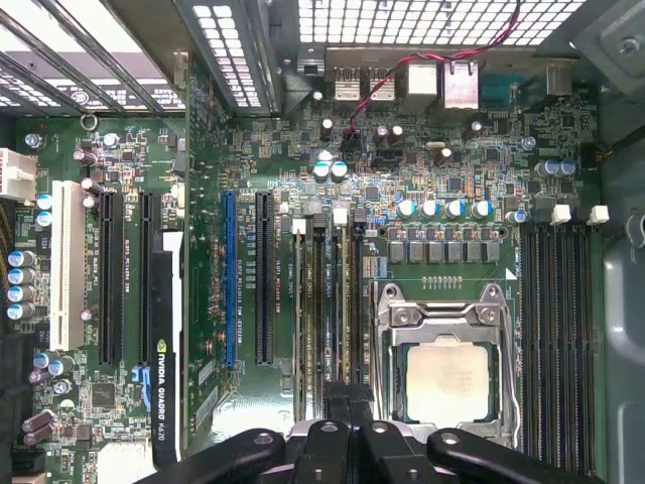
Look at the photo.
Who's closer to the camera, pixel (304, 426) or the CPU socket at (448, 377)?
Pixel (304, 426) is nearer.
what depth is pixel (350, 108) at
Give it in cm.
Approximately 21.2 cm.
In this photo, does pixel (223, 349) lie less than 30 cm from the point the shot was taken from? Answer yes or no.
yes
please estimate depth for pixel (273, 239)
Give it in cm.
Estimated at 21.3 cm.
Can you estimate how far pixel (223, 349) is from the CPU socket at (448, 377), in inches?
Looks like 4.6 in.
